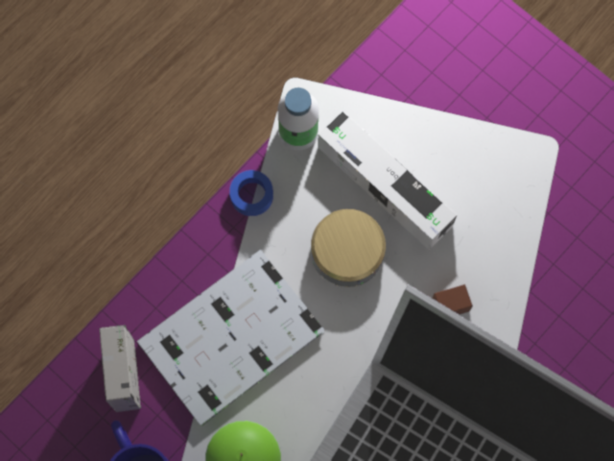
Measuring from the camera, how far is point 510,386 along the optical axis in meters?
1.336

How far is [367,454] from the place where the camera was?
1.435 m

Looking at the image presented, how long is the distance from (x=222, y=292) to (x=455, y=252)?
27.3cm

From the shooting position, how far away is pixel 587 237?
1520mm

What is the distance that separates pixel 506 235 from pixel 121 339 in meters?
0.459

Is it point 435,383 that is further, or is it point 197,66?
point 197,66

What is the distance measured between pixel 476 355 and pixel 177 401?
1.154ft

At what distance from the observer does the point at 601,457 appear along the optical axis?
134.5 centimetres

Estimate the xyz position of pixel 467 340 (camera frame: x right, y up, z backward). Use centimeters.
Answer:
(16.1, -11.0, -131.3)

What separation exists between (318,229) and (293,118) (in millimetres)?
128

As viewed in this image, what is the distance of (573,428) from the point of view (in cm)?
133.1

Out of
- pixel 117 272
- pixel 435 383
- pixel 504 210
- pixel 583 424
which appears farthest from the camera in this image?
pixel 117 272

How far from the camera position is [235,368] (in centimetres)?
146.3

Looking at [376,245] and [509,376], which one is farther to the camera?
[376,245]

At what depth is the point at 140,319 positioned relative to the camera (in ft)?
4.893

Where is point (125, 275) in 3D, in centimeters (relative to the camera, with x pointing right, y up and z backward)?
(-33.4, -8.2, -240.7)

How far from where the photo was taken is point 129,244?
2.423 m
